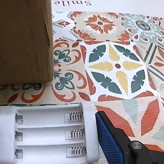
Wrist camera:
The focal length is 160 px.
[INFO] pixel (163, 120) depth value: 16.6 centimetres
[INFO] the battery holder at (47, 135) depth value: 10.6 centimetres
[INFO] pixel (36, 126) depth value: 10.7 centimetres
[INFO] pixel (130, 78) depth value: 19.6 centimetres
[INFO] pixel (45, 119) depth value: 11.2 centimetres
[INFO] pixel (141, 43) depth value: 24.2 centimetres
[INFO] distance from camera to pixel (16, 96): 16.2 centimetres
[INFO] pixel (81, 153) z distance from camera: 10.1 centimetres
